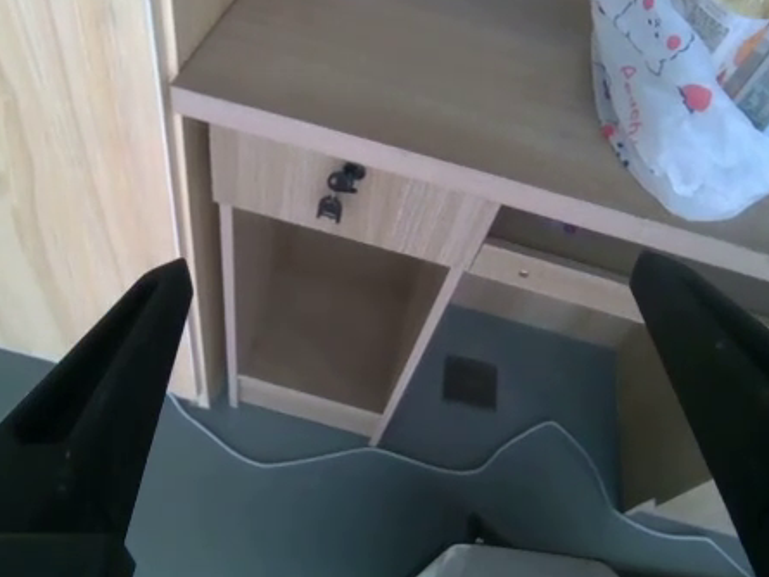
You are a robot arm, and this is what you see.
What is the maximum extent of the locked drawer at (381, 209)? 29 centimeters.
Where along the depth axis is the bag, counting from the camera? 48 centimeters.
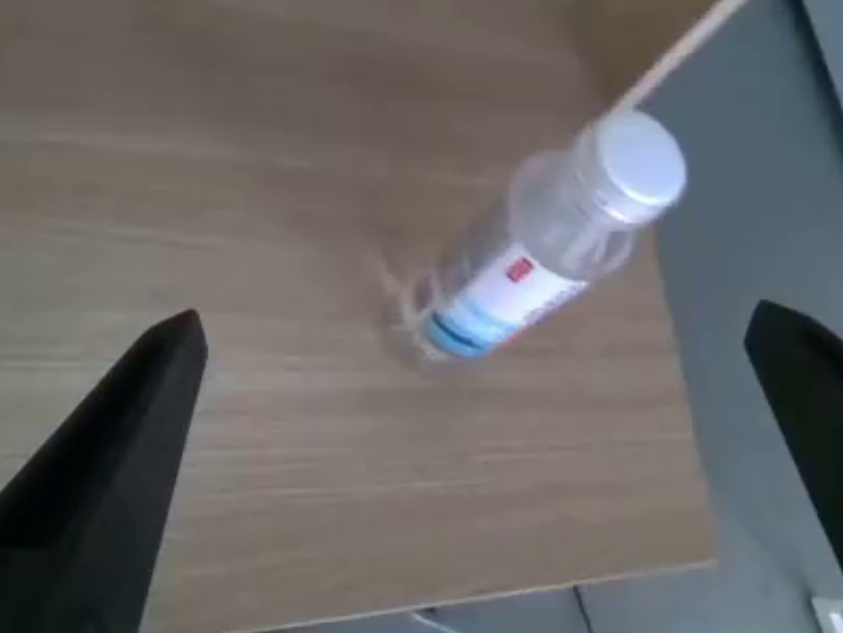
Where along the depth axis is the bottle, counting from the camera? 27 centimeters.
